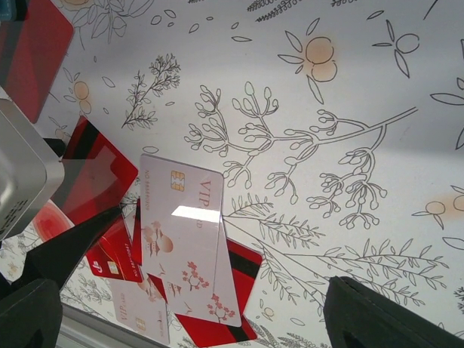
> Which side of the red VIP card seen at (x=33, y=41) do I nudge, right or left, so it ends up farther from the middle of the image?
Right
> Would the white VIP card seen at (x=182, y=188) have to move rightward in the image to sit directly above or below the red VIP card seen at (x=33, y=41)?
No
